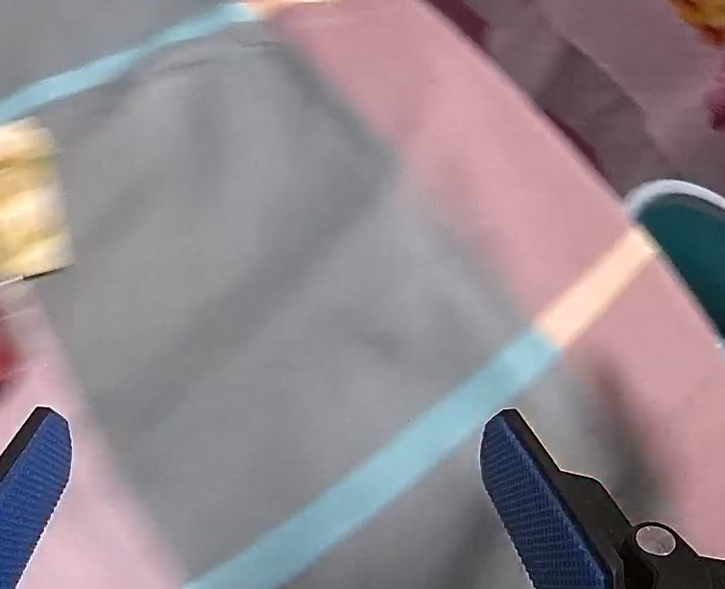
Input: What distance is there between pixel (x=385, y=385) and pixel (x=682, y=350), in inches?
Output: 5.8 inches.
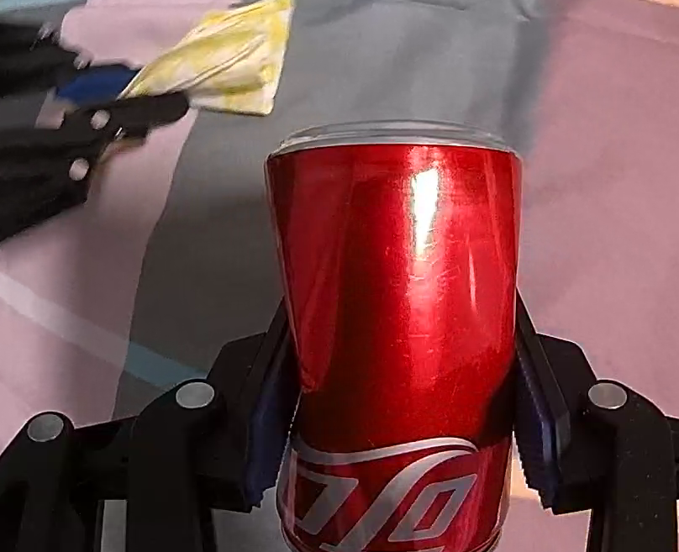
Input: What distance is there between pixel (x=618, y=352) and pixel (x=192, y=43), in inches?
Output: 8.7 inches.
